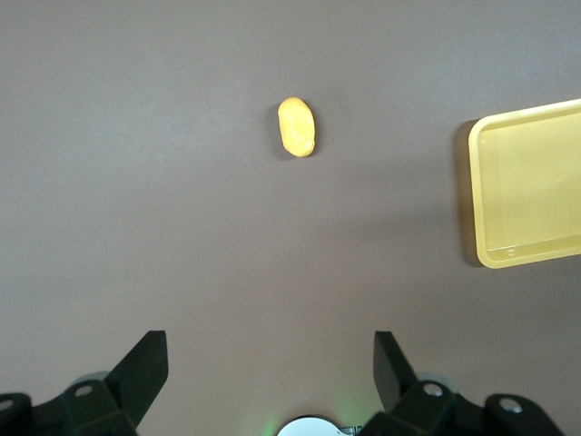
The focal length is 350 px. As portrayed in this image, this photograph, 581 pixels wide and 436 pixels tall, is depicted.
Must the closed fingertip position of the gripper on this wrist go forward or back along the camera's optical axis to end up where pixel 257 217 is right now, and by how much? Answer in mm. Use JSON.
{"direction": "forward", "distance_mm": 462}

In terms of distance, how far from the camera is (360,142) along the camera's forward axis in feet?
1.958

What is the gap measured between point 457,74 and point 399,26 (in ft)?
0.402

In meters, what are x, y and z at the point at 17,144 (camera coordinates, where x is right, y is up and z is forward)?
(-0.481, 0.134, 0.608)

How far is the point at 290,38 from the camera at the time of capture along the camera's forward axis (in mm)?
566

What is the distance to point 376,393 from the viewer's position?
0.696 meters

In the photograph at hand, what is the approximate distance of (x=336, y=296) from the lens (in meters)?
0.655

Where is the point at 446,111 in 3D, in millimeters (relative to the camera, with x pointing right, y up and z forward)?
(254, 184, 582)

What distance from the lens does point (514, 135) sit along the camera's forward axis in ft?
1.931

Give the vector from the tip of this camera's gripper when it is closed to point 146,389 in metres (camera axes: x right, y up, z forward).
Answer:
(-0.044, 0.000, -0.035)

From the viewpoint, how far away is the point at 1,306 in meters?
0.674

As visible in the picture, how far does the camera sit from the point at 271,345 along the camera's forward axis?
0.679 meters

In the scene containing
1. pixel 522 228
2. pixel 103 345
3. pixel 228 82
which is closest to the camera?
pixel 228 82

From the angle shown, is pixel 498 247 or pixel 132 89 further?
pixel 498 247

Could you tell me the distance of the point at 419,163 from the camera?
23.66 inches

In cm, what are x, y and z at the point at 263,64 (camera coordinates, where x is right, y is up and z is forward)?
(-4.9, 25.7, 57.5)

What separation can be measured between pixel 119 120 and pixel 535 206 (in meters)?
0.736

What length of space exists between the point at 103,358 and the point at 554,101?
0.942 metres

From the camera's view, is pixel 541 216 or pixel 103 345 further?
pixel 103 345

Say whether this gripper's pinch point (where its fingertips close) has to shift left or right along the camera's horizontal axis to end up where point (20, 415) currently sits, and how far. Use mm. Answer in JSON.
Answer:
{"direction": "left", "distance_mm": 63}

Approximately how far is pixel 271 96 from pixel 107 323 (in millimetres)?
528

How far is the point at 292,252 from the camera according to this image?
0.639m

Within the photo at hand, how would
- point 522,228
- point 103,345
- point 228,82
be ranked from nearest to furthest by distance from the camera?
point 228,82 → point 522,228 → point 103,345

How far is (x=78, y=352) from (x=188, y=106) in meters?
0.528

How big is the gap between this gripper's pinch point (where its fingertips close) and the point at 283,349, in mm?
547

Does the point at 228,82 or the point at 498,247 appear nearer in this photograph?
the point at 228,82

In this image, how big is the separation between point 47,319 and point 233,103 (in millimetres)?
550
